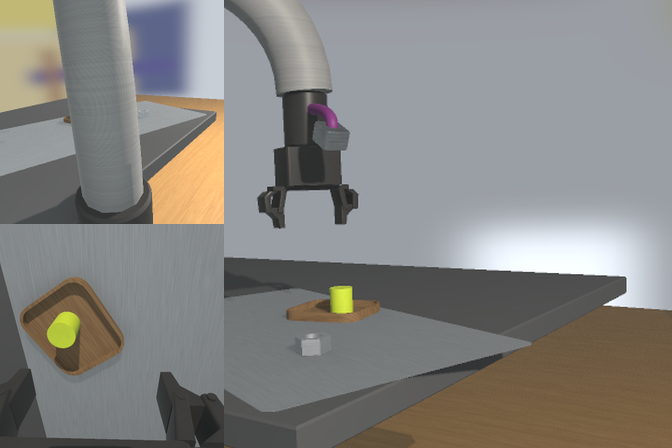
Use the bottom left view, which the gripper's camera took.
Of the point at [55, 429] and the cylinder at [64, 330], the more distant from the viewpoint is the point at [55, 429].
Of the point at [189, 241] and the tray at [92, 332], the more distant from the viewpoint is the tray at [92, 332].
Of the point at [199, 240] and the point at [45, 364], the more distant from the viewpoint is the point at [45, 364].
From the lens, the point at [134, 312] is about 22.8 cm away.
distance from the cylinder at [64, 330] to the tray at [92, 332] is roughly 4.6 cm
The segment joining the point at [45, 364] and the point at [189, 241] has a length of 22.4 cm.
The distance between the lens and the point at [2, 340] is 24.6 cm.
